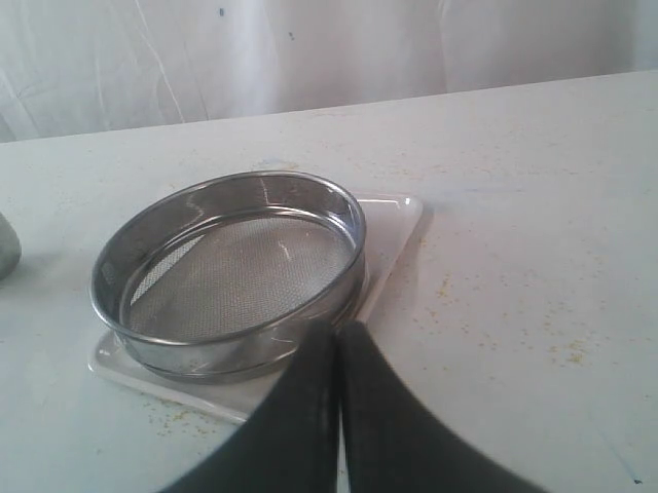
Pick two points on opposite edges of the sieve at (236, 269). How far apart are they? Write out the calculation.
True size ≈ 19.5 cm
Edges: (126, 347), (348, 192)
Size in the image = sqrt((348 - 126)^2 + (347 - 192)^2) = 271 px
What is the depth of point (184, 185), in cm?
60.7
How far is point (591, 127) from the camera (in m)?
0.533
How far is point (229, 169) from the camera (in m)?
0.618
